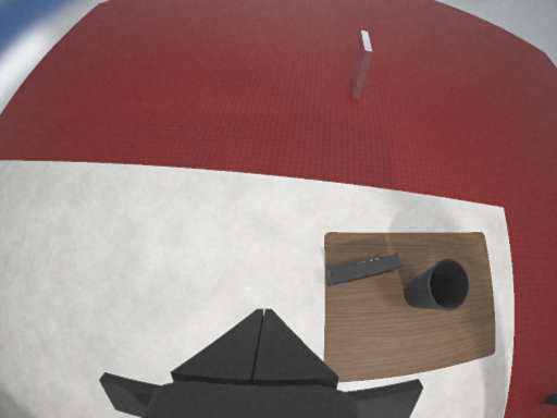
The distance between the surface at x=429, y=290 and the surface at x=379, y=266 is 0.095 metres.
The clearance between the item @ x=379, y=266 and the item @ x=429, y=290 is 0.033 metres.
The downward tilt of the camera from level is 66°.
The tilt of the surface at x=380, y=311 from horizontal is 0°.
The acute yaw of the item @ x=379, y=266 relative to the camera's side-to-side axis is 10°.
